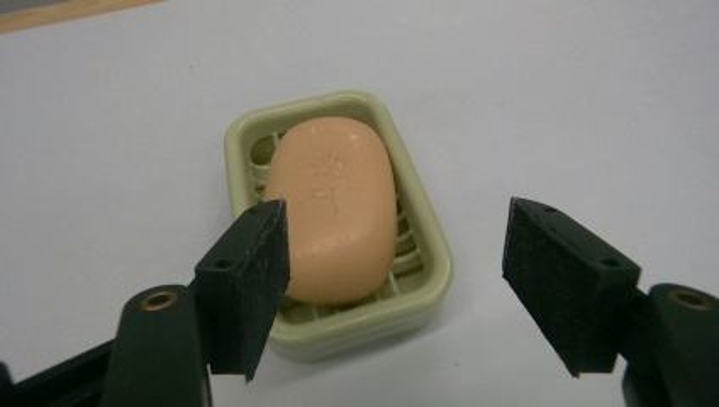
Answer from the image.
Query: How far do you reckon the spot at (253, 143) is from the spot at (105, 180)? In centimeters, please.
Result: 9 cm
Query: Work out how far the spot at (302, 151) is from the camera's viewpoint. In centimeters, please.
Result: 17 cm
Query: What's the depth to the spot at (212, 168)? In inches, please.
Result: 8 in
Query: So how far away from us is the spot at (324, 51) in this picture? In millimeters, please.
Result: 266 mm
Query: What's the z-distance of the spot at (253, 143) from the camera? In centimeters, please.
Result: 20 cm
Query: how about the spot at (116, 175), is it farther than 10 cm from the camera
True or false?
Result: True
